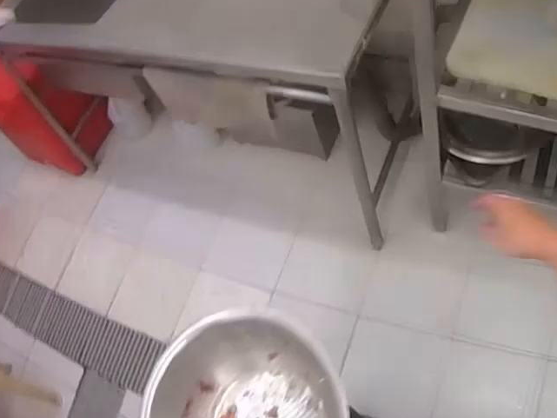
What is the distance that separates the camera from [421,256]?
1763mm

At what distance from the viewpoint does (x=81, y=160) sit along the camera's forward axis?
231.6cm

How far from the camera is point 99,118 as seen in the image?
2215 mm

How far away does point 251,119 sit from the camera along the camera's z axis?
1334mm

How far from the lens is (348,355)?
1.795m

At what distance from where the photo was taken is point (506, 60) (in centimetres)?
108.6

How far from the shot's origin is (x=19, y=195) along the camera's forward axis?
2341 millimetres

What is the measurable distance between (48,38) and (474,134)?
4.341 ft

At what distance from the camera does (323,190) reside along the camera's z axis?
193.5 cm

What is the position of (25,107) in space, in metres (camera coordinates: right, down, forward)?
(-1.085, -0.396, 2.046)

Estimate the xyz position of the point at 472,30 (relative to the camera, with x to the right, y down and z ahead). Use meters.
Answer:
(0.436, -0.416, 1.134)

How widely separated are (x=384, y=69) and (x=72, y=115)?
1280mm

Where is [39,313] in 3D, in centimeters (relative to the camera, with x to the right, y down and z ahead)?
(-103.2, 43.1, 207.9)

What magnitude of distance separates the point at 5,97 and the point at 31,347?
99.0 centimetres

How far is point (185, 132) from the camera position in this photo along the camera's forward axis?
7.218ft
